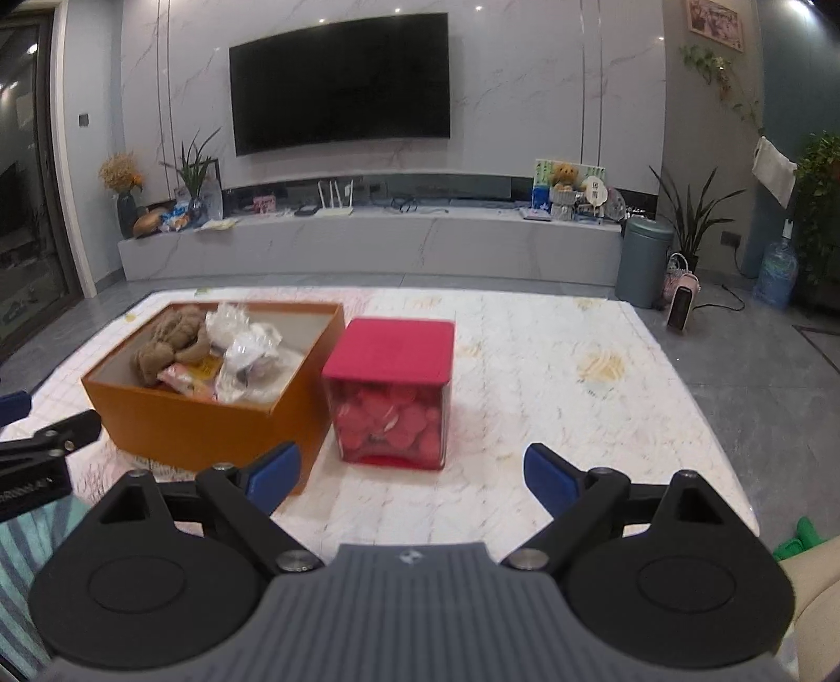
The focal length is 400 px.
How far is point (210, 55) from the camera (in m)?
1.56
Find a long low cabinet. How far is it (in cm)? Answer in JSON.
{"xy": [368, 244], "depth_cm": 191.0}
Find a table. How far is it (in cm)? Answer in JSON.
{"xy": [567, 399], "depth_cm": 48.8}
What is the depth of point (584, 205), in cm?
177.2
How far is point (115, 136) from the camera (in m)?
1.84
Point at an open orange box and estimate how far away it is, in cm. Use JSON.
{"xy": [200, 425], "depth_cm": 33.0}
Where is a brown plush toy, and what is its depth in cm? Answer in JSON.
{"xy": [171, 344], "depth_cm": 43.9}
